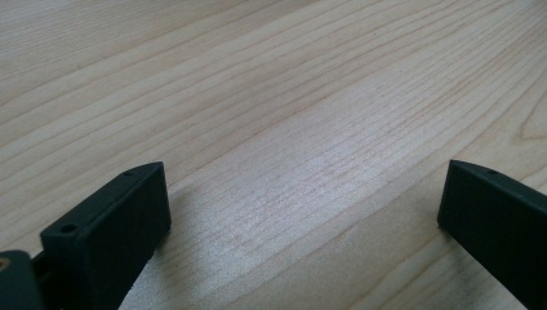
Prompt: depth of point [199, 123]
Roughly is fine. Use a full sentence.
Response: Point [199, 123] sits 13 centimetres from the camera.

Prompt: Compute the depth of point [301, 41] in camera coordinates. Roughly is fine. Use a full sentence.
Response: The scene depth at point [301, 41] is 16 centimetres.

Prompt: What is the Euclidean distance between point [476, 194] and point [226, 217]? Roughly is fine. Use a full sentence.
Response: As the crow flies, point [476, 194] to point [226, 217] is 9 centimetres.

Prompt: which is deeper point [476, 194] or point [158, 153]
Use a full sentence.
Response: Seen from the camera, of point [476, 194] and point [158, 153] the further one is point [158, 153].

